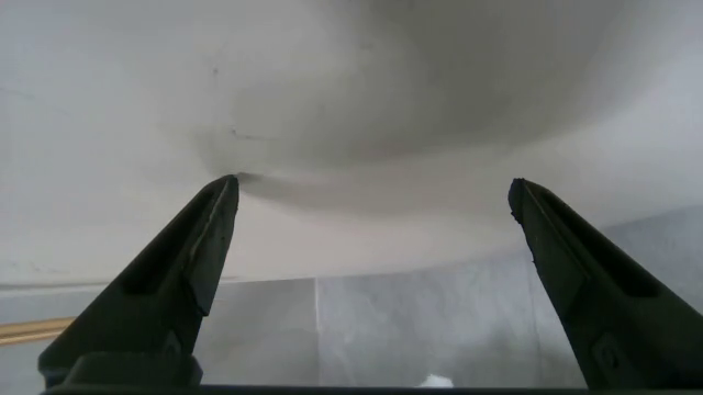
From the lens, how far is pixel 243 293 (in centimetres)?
82.5

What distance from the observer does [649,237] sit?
20.36 inches

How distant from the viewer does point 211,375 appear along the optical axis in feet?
2.449

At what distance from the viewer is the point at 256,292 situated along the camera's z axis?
2.777 feet

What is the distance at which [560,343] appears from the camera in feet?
1.926
